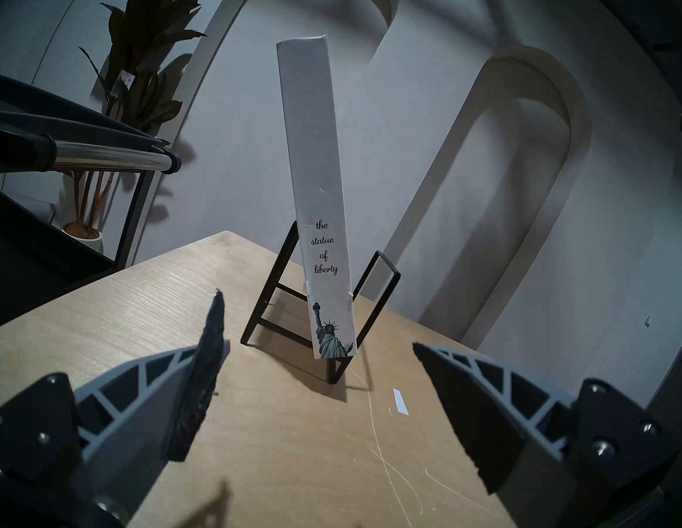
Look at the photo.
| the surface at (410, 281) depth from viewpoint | 5.7 feet. |
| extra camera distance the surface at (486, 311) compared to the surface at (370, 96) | 1.4 feet. |
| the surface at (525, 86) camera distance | 4.9 feet. |
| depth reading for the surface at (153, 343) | 0.7 feet. |
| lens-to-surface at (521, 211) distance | 5.5 feet. |
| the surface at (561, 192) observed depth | 5.1 feet. |
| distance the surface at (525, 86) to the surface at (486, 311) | 4.5 feet. |
